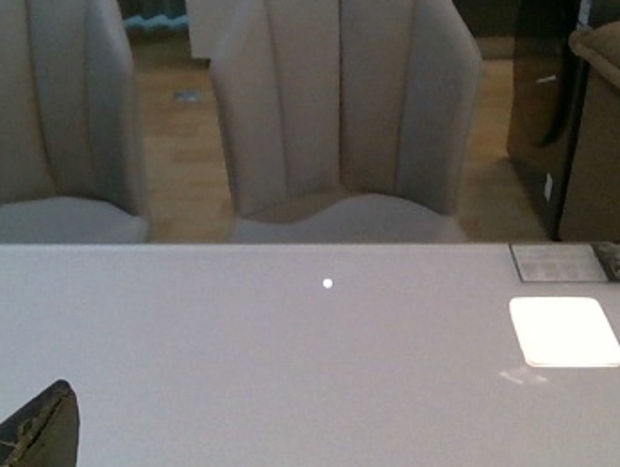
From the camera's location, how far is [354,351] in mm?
651

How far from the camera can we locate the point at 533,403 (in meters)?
0.59

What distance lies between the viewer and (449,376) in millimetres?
621

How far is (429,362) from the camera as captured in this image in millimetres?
637

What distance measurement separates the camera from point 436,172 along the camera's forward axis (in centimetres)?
111.6
